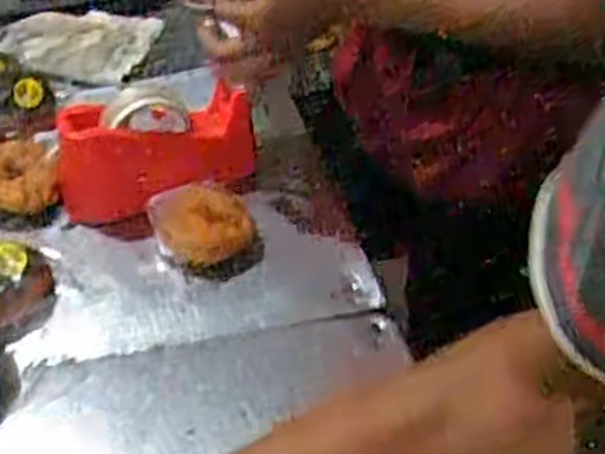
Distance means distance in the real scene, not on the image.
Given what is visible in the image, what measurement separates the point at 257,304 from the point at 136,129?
8.26 inches

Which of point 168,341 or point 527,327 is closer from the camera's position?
point 527,327

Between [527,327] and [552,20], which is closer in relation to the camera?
[527,327]

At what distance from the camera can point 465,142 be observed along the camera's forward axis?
3.130 feet

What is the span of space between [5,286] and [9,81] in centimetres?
30.9

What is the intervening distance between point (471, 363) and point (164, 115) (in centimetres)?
49.3

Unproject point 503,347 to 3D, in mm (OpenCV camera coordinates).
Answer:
(104, 63, 489)

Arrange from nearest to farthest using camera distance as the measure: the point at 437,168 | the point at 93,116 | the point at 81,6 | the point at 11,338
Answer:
the point at 11,338
the point at 93,116
the point at 437,168
the point at 81,6

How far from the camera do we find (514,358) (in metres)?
0.480

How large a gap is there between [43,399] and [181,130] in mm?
301

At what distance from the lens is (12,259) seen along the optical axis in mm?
813

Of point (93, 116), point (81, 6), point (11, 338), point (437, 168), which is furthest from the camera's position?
point (81, 6)

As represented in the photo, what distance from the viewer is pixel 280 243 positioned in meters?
0.897

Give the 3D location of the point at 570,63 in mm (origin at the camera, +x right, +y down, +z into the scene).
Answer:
(256, -158, 910)

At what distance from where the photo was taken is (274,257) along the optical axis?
886mm

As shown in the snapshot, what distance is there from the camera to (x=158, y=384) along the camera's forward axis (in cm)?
78.1

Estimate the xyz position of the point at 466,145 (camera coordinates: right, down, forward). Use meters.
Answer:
(0.166, -0.083, 0.955)

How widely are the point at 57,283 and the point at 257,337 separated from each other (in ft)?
0.639

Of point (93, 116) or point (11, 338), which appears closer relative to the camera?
point (11, 338)

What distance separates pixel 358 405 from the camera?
478mm

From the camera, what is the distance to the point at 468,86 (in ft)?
3.039

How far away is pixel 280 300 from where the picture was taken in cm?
85.5

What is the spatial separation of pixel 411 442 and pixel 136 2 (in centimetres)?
101.6
